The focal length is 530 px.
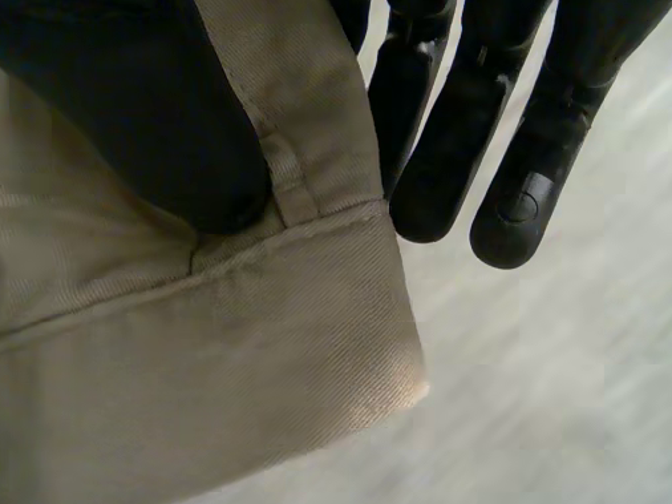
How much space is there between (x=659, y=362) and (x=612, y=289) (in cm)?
8.3

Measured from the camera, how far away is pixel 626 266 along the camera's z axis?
1.798 ft

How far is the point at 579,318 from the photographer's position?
0.53 metres

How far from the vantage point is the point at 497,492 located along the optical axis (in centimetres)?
47.9

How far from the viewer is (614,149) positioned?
1.983 ft

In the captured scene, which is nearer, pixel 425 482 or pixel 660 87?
pixel 425 482

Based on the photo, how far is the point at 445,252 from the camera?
0.58m

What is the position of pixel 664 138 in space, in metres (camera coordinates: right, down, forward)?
(0.385, -0.132, 0.601)

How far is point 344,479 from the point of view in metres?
0.50

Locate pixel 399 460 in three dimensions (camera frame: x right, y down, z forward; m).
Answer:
(0.061, 0.201, 0.501)

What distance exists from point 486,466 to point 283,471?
0.20 m

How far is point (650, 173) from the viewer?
58.7 cm

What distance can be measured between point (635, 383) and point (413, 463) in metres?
0.23

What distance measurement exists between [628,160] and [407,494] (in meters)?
0.44

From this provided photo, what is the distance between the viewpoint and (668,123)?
0.61m

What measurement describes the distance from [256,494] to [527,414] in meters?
0.27

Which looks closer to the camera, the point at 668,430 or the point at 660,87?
the point at 668,430

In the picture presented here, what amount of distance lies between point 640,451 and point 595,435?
0.04m

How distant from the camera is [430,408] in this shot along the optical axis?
0.52 meters

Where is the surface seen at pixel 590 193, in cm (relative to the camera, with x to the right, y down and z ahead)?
(28.8, -6.6, 58.6)
